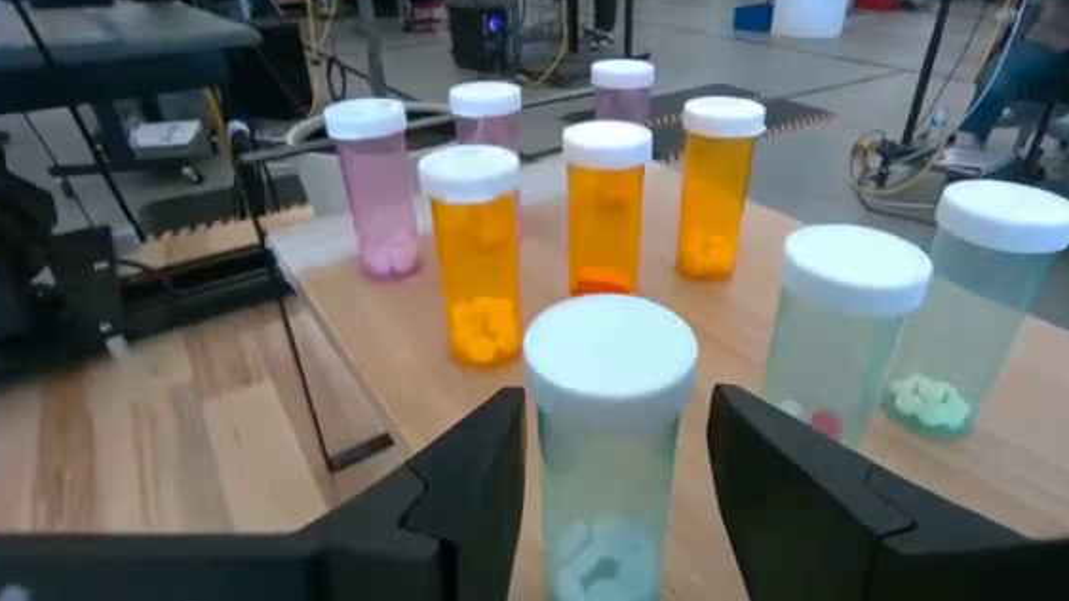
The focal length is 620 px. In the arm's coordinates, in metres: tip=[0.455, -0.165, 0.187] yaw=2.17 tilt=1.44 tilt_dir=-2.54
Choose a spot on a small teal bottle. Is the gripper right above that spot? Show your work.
Small teal bottle: at (611, 345)
Where the gripper would land: (620, 411)
Error right in the image ≈ -0.003 m
Error up in the image ≈ -0.009 m (measured in the arm's xy plane; from this camera angle, the point appears above the landing spot)
Image right, in the arm's axes = (cos(yaw), sin(yaw)) = (cos(2.17), sin(2.17)) = (-0.564, 0.826)
Image up, in the arm's axes = (-sin(yaw), cos(yaw)) = (-0.826, -0.564)
Move = error right × image right + error up × image up = -0.003 × (-0.564, 0.826) + (-0.009) × (-0.826, -0.564) = (0.009, 0.003) m
New position = tip + move = (0.455, -0.165) + (0.009, 0.003) = (0.464, -0.162) m
Distance to move = √(0.009² + 0.003²) = 0.009 m
Lined up (within 0.02 m)? 0.009 < 0.02, so yes
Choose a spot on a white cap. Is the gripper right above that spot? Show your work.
White cap: at (855, 269)
Where the gripper would land: (620, 411)
Error right in the image ≈ 0.044 m
Error up in the image ≈ 0.015 m
Image right, in the arm's axes = (cos(yaw), sin(yaw)) = (cos(2.17), sin(2.17)) = (-0.564, 0.826)
Image up, in the arm's axes = (-sin(yaw), cos(yaw)) = (-0.826, -0.564)
Move = error right × image right + error up × image up = 0.044 × (-0.564, 0.826) + 0.015 × (-0.826, -0.564) = (-0.037, 0.028) m
New position = tip + move = (0.455, -0.165) + (-0.037, 0.028) = (0.418, -0.137) m
Distance to move = √((-0.037)² + 0.028²) = 0.046 m
Lined up (within 0.02 m)? 0.046 ≥ 0.02, so no
